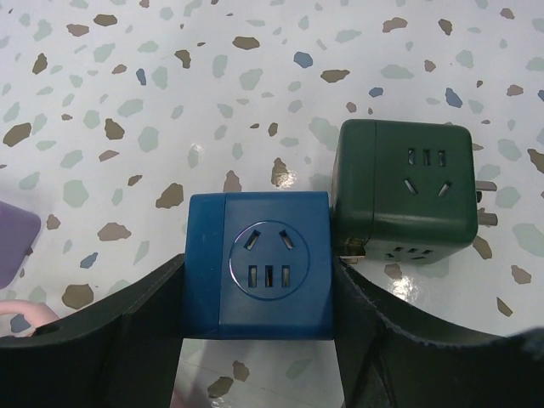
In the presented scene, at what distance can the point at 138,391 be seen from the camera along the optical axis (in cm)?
8.7

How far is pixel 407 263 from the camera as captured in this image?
0.598 ft

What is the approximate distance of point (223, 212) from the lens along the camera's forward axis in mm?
136

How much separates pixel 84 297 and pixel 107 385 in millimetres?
140

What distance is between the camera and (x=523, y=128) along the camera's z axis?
0.671 ft

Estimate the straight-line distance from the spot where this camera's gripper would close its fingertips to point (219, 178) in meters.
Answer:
0.079

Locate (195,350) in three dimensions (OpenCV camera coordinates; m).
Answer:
(-0.043, 0.077, 0.175)

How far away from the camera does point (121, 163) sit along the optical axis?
0.217 m

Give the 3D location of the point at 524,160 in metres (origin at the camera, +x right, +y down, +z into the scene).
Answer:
(0.149, -0.028, 0.197)

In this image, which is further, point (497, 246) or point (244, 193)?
point (497, 246)

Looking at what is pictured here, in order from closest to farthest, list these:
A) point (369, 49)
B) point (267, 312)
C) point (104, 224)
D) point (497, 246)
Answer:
point (267, 312) → point (497, 246) → point (104, 224) → point (369, 49)

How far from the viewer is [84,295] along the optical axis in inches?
7.46

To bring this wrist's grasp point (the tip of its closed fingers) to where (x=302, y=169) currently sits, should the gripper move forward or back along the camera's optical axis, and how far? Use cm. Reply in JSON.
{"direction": "forward", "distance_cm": 5.8}

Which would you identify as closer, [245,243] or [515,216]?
[245,243]

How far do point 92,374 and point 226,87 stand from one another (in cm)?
20.3

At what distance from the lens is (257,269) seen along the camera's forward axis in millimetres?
128

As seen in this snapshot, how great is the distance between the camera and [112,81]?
9.50 inches

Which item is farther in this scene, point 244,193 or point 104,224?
point 104,224

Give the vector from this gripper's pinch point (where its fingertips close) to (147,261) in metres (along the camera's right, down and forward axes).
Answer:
(-0.068, 0.008, 0.046)

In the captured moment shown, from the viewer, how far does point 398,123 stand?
0.148m

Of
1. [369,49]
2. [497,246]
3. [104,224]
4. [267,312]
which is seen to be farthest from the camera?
[369,49]

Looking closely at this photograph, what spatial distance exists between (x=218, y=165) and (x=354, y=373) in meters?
0.149

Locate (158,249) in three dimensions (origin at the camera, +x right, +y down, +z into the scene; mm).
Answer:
(-70, 25, 196)

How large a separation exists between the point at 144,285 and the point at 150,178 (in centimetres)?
12.2

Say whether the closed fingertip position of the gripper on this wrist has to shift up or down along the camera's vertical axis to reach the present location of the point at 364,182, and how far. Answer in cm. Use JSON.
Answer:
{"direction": "up", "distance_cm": 3.5}

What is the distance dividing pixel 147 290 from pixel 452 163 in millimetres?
128

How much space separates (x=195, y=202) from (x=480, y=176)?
167mm
